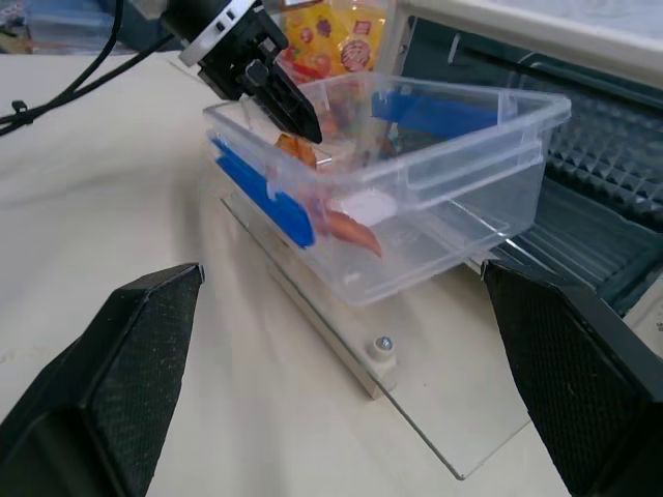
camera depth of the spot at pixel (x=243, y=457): 19 cm
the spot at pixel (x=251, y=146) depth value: 22 cm
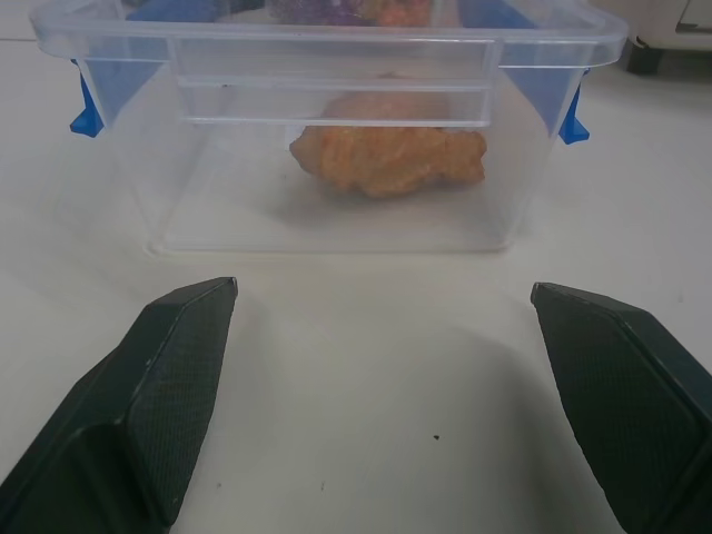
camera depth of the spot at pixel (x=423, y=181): 14 cm
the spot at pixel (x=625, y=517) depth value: 7 cm
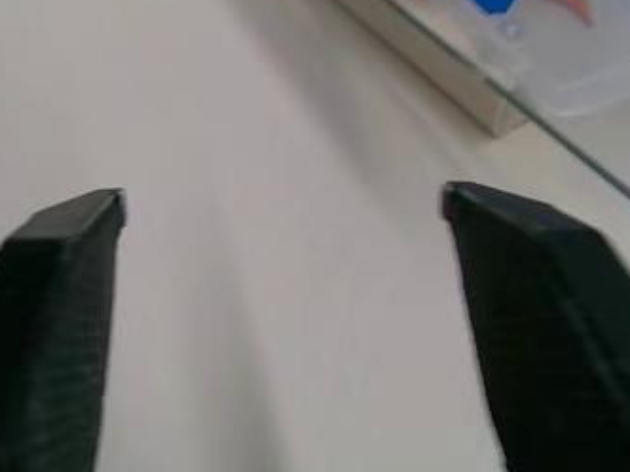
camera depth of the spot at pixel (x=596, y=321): 7 cm
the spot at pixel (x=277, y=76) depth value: 25 cm
